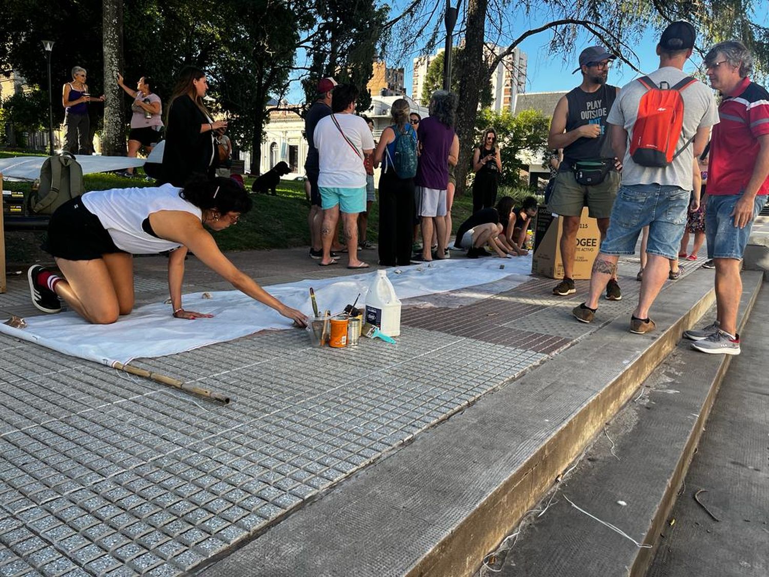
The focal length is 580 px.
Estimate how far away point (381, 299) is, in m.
3.500
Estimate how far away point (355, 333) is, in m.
3.314
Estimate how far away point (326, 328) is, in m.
3.268
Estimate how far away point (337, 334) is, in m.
3.244
